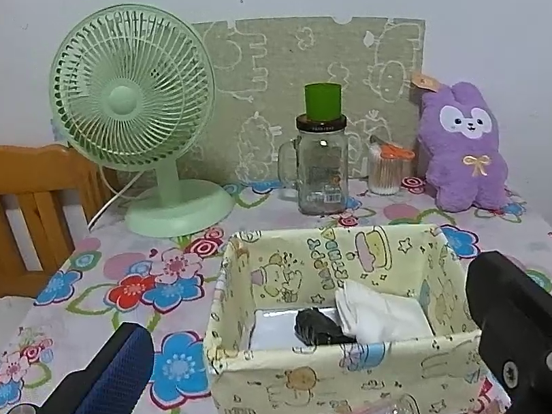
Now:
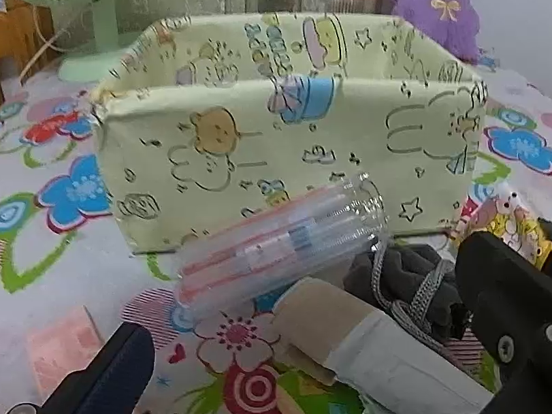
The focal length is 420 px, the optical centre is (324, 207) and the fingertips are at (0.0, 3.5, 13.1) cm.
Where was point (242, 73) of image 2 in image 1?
[305, 277]
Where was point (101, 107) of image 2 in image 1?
[217, 363]
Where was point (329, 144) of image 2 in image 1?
[381, 378]
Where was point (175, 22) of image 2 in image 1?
[248, 232]
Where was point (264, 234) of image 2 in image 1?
out of view
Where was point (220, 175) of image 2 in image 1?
[302, 398]
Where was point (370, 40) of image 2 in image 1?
[411, 246]
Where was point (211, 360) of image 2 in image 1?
out of view
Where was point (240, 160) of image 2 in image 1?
[318, 391]
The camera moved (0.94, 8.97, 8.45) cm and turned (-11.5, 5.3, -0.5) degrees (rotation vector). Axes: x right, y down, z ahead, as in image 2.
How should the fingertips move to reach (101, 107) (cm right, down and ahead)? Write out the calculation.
In image 1: (217, 363)
Lens distortion: too large to triangulate
Depth by eye ≈ 16.1 cm
Right of the camera ≈ -9.8 cm
Down from the camera ≈ -4.3 cm
From the fingertips = (right, down, depth) − fingertips = (-9.8, -4.3, 16.1) − (0.0, 3.5, 13.1) = (-9.8, -7.8, 3.0) cm
Between the fingers? no
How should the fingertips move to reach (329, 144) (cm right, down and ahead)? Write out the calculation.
In image 1: (381, 378)
Lens distortion: too large to triangulate
Depth by eye ≈ 19.7 cm
Right of the camera = (x − centre x) × depth ÷ focal length = (329 − 324) × 19.7 ÷ 420 = 0.2 cm
Down from the camera = (y − centre y) × depth ÷ focal length = (144 − 207) × 19.7 ÷ 420 = -3.0 cm
From the fingertips = (right, down, depth) − fingertips = (0.2, -3.0, 19.7) − (0.0, 3.5, 13.1) = (0.2, -6.5, 6.6) cm
Between the fingers? no
